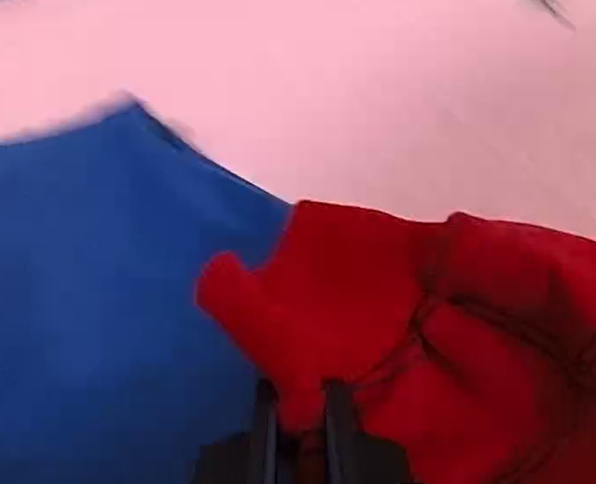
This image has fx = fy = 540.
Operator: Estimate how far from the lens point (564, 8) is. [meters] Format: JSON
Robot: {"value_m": 0.296}
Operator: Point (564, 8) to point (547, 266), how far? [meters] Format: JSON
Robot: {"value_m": 0.258}
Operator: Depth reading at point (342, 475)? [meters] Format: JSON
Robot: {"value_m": 0.080}
